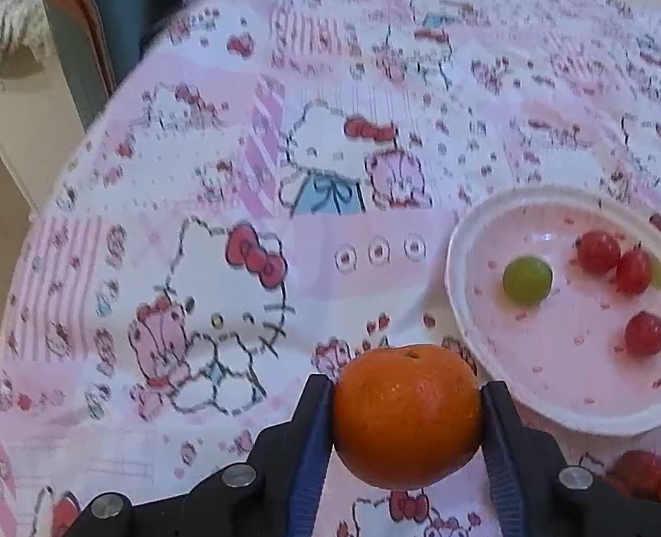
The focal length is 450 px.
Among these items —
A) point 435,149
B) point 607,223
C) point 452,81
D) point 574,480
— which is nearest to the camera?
point 574,480

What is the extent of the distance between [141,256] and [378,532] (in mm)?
215

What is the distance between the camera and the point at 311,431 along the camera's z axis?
0.311 feet

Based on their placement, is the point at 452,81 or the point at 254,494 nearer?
the point at 254,494

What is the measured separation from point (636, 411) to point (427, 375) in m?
0.202

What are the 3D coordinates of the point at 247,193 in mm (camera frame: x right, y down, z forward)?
(-58, -51, 307)

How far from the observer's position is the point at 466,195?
12.75 inches

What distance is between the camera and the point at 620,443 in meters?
0.218

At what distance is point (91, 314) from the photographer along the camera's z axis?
256mm

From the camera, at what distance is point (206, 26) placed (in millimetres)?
386

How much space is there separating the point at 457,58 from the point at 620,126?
19.3cm

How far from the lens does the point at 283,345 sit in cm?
26.7

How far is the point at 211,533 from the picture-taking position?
64 millimetres

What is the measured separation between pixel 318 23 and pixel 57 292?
1.317 feet

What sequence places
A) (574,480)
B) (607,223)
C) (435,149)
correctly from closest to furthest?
(574,480) → (607,223) → (435,149)

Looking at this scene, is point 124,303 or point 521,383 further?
point 124,303

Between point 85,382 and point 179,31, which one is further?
point 179,31

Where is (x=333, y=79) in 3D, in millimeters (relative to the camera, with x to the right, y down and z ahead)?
(-1, -179, 406)

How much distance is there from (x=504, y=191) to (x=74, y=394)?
32.0 centimetres

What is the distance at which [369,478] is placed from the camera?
0.107 meters

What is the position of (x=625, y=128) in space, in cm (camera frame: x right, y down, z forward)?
(29.8, -14.9, 37.8)

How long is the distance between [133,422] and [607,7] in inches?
36.02

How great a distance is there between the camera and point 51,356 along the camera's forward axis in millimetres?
248
